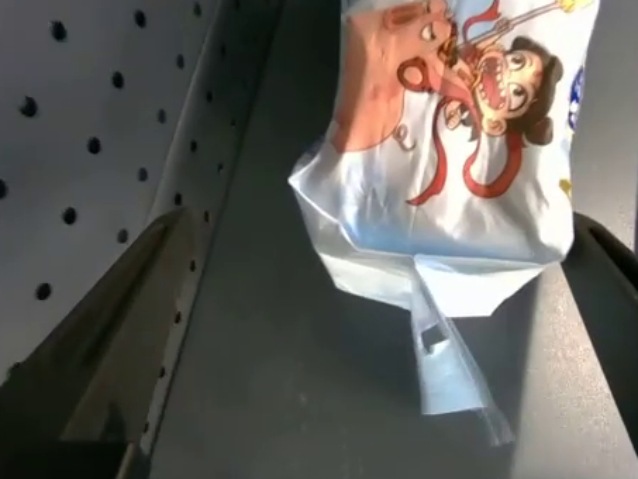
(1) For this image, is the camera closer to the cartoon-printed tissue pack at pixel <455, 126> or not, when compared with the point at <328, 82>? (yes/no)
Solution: yes
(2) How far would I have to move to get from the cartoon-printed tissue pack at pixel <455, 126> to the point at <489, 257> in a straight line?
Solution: about 30 mm
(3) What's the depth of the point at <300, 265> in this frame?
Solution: about 225 mm
